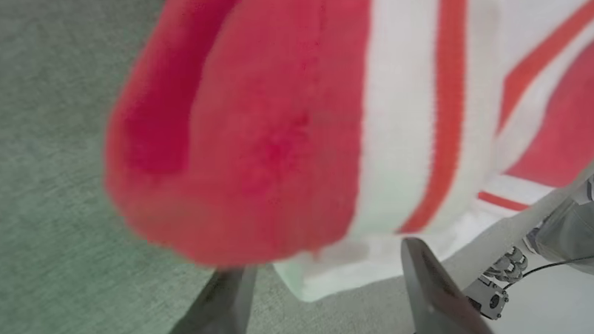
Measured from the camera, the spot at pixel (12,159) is 4 inches away.
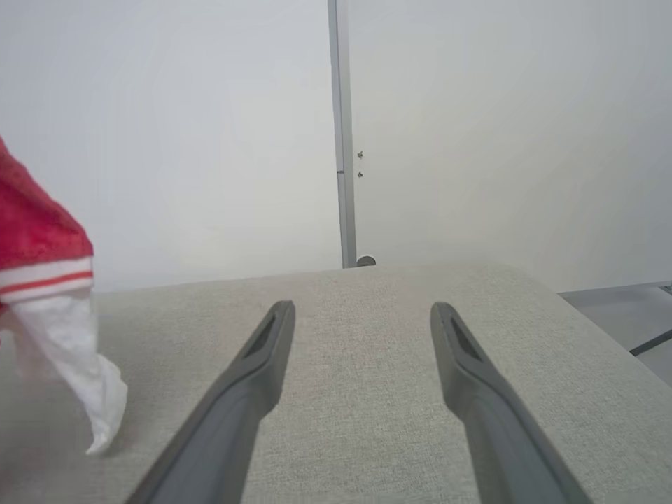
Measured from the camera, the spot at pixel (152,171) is 23 inches away.
